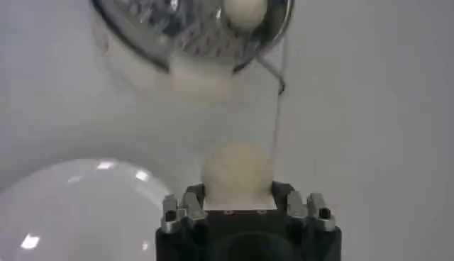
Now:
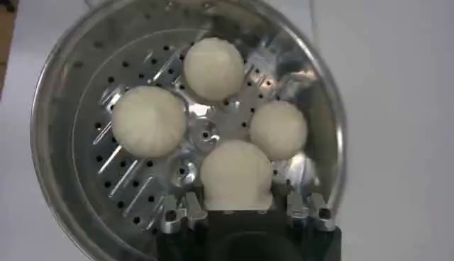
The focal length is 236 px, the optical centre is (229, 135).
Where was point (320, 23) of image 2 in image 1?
out of view
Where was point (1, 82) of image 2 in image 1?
out of view
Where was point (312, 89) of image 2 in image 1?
out of view
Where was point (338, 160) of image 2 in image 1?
[281, 23]
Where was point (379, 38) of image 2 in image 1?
out of view
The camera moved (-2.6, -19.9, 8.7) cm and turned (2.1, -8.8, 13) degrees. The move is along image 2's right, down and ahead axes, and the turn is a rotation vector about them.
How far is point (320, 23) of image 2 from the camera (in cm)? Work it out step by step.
In image 1: out of view, so can't triangulate
Estimated depth: about 56.7 cm
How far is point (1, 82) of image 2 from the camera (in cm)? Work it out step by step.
In image 1: out of view, so can't triangulate
Estimated depth: about 37.2 cm
